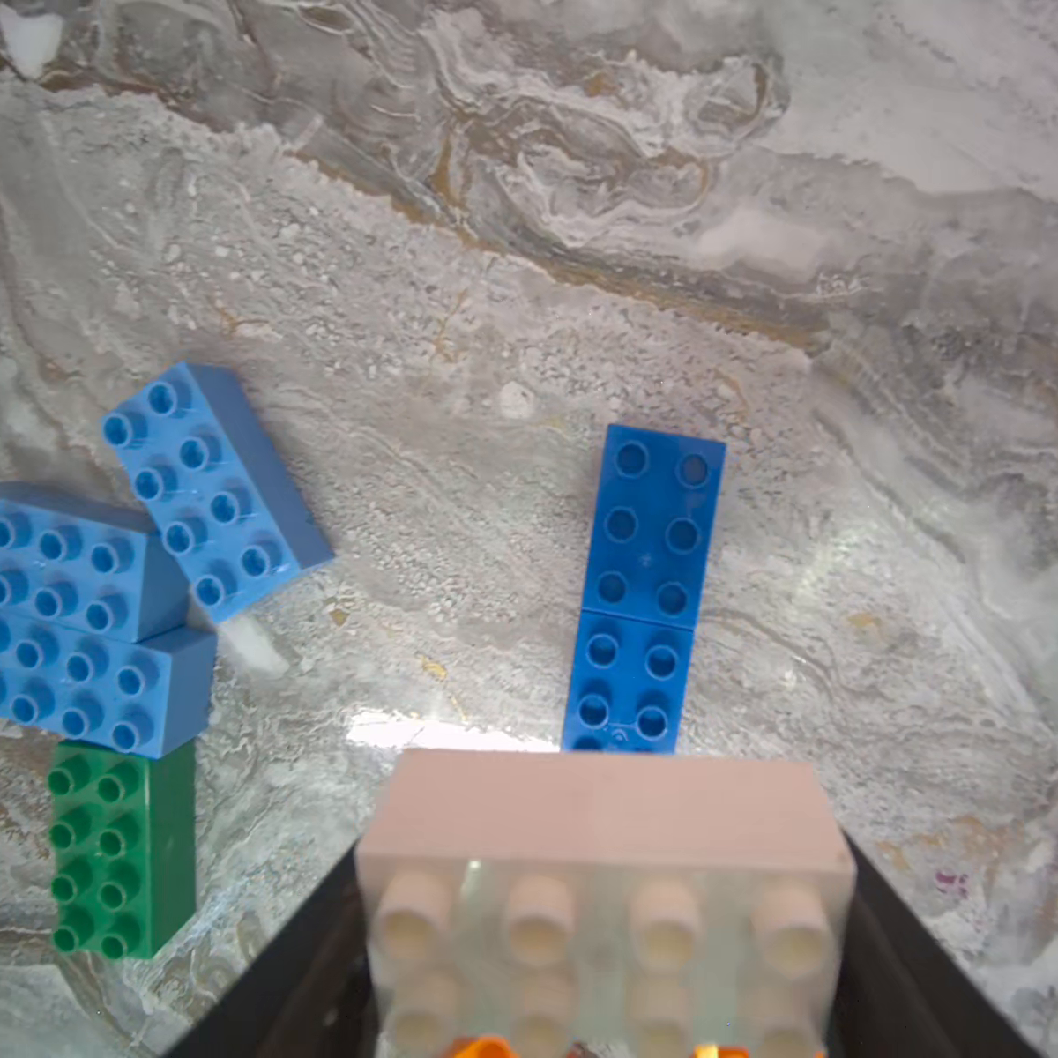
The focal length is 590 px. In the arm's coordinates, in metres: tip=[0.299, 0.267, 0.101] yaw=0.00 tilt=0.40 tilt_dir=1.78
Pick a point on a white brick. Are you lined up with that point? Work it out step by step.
White brick: pixel (604, 880)
Where the gripper would land: (599, 856)
Offset right in the image ≈ 0.003 m
Offset up in the image ≈ 0.014 m, after correcting for the viewing angle (in raw pixels, the point is below the landing spot)
Image right, in the arm's axes = (cos(yaw), sin(yaw)) = (cos(0.00), sin(0.00)) = (1.000, 0.000)
Image up, in the arm's axes = (-sin(yaw), cos(yaw)) = (0.000, 1.000)
Move = offset right × image right + offset up × image up = 0.003 × (1.000, 0.000) + 0.014 × (0.000, 1.000) = (0.003, 0.014) m
New position = tip + move = (0.299, 0.267) + (0.003, 0.014) = (0.302, 0.281) m
Distance to move = √(0.003² + 0.014²) = 0.014 m
Lined up (within 0.02 m)? 0.014 < 0.02, so yes
